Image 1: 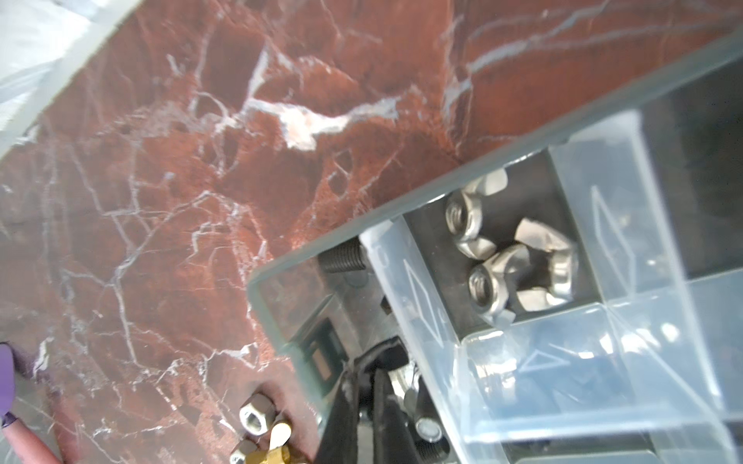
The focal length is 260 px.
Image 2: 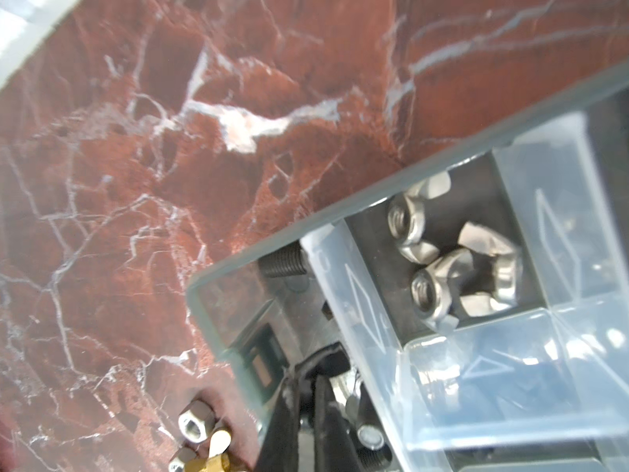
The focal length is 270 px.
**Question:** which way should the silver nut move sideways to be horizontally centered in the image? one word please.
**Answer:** right

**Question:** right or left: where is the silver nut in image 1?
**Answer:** left

